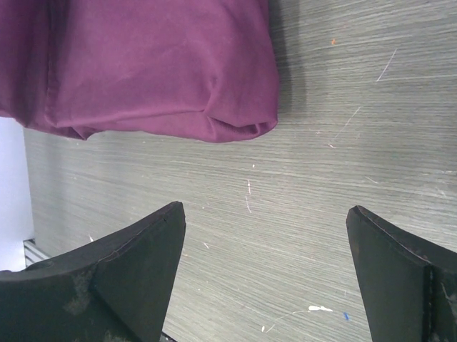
Q1. tcp to the purple cloth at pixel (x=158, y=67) along the approach axis, how far
A rough figure will do.
A1. 0.21 meters from the fingertips.

Q2. What left-right shift would put the TCP in line with the purple cloth? A rough figure will do.
A2. About 0.11 meters left, I think.

